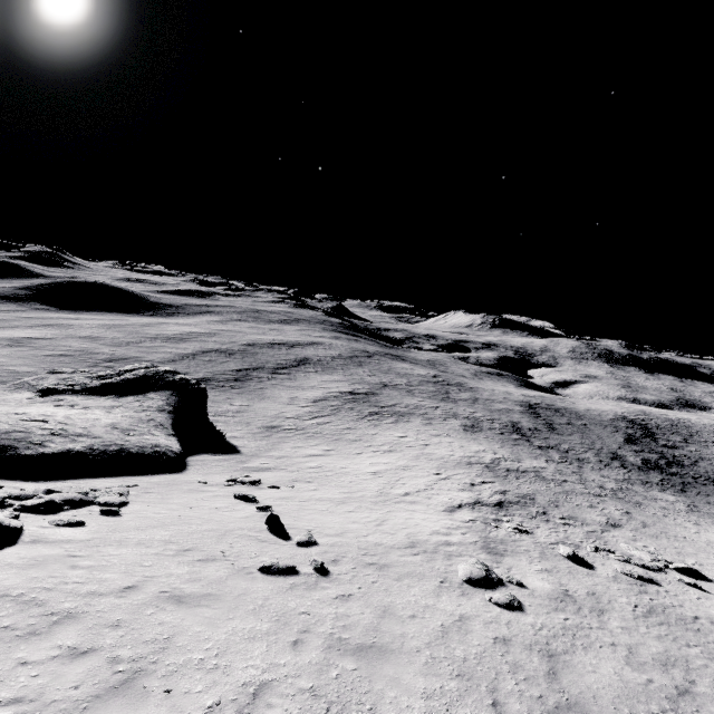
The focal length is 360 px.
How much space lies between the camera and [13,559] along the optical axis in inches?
344

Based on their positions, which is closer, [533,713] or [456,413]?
[533,713]

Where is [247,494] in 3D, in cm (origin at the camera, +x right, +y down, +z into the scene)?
(-537, 673, 1744)

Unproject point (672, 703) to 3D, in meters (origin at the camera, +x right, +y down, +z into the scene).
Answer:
(7.01, 7.71, 7.94)

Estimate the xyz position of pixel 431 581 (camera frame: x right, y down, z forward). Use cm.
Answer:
(239, 725, 1151)

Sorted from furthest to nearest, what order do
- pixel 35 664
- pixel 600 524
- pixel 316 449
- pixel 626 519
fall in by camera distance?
pixel 316 449 > pixel 626 519 > pixel 600 524 > pixel 35 664

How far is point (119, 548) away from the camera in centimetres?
1034

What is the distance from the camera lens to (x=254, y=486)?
2038 cm

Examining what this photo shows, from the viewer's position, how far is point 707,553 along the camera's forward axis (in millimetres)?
20078

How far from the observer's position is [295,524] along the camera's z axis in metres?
14.7

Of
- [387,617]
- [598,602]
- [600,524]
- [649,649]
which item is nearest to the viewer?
[387,617]

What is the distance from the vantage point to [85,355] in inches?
2271

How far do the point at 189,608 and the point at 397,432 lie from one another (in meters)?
32.9

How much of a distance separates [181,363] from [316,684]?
62.5 m

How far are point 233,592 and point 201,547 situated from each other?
297 cm

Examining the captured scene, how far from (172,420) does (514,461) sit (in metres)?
30.8

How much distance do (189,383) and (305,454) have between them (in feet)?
51.1

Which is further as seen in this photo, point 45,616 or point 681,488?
point 681,488

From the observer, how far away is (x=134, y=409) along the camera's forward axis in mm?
29891

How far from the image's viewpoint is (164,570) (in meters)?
9.38

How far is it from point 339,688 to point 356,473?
61.1ft

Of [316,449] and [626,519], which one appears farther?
[316,449]

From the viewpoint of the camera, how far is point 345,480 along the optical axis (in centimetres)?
2348
